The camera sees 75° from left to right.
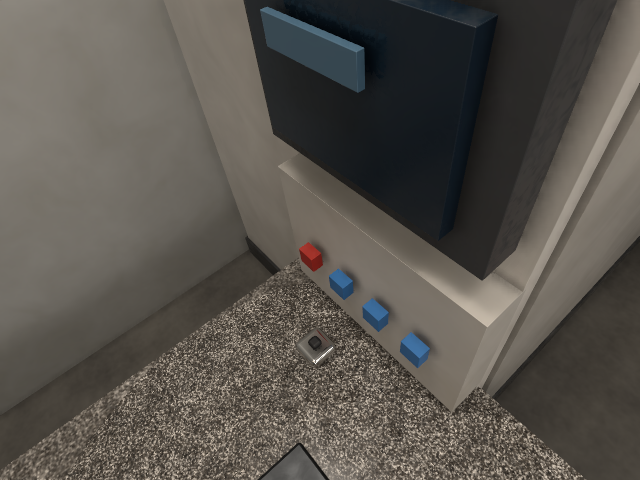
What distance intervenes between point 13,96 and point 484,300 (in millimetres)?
2016

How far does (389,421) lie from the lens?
1.58m

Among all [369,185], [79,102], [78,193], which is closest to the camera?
[369,185]

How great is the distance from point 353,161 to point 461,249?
1.070 ft

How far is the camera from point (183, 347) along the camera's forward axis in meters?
1.87

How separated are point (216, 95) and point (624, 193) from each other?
1.72 m

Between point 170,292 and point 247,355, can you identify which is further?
point 170,292

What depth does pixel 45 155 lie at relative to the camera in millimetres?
1992

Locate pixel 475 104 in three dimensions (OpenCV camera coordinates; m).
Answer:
(0.257, -0.224, 0.692)

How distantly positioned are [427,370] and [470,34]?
1.20 m

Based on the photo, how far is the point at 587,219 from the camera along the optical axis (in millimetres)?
1008

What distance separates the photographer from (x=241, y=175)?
8.045 ft

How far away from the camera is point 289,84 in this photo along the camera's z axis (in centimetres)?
104.8

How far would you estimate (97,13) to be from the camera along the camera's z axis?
1815 millimetres

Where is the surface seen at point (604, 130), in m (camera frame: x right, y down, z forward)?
(0.494, -0.190, 0.730)

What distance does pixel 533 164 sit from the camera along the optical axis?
74.0 centimetres

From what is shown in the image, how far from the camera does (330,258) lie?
1.64 metres

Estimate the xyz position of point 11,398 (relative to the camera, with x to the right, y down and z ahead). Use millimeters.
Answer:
(-1941, 997, 2642)

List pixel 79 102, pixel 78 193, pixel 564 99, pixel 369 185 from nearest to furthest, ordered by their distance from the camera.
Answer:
pixel 564 99 < pixel 369 185 < pixel 79 102 < pixel 78 193

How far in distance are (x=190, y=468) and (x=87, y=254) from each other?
1.45 metres

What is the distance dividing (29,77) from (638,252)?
3750 mm

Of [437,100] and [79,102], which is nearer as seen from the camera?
[437,100]

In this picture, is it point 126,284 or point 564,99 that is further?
point 126,284
